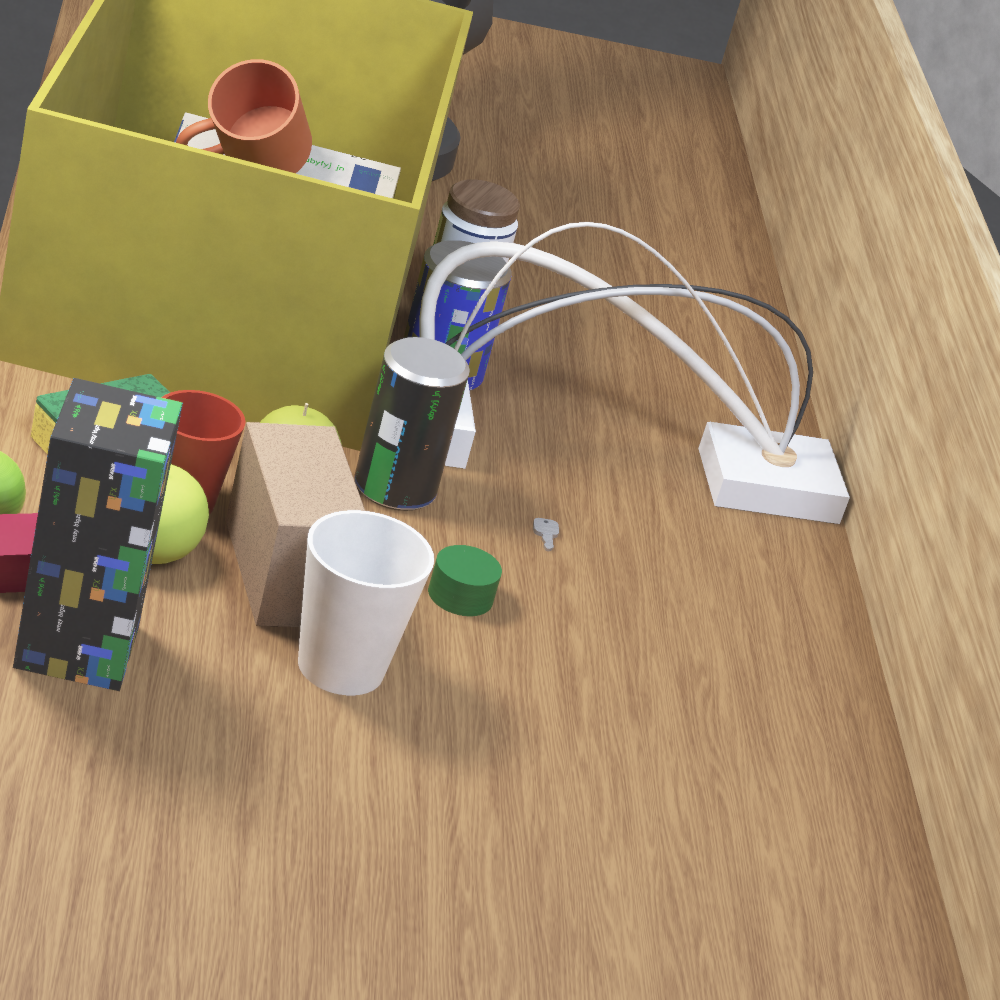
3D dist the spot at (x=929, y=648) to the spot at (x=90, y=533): 0.6 m
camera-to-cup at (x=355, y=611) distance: 1.7 m
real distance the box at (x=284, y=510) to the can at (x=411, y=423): 0.2 m
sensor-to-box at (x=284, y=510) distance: 1.7 m
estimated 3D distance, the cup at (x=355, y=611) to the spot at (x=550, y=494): 0.4 m
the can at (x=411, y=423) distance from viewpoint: 1.9 m
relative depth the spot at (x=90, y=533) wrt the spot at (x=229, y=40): -0.6 m
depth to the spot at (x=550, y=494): 2.0 m
